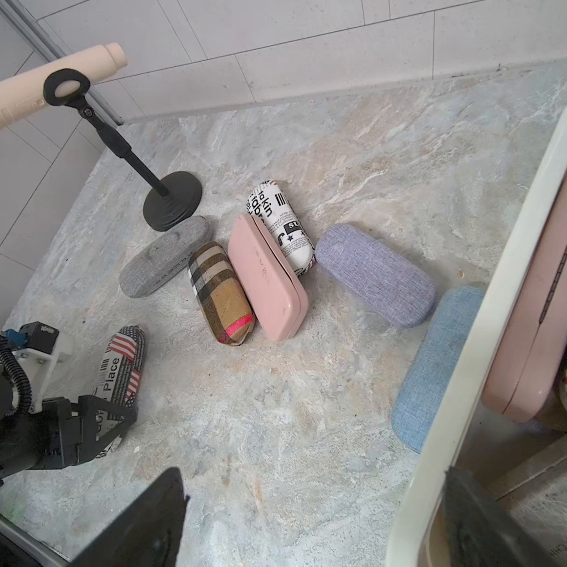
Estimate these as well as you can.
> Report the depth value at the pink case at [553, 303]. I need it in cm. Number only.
18.6
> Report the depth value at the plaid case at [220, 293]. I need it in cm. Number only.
42.0
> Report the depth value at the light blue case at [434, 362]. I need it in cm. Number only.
29.7
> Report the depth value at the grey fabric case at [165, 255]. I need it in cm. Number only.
49.4
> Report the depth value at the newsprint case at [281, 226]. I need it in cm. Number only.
42.9
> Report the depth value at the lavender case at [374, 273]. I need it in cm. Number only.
36.2
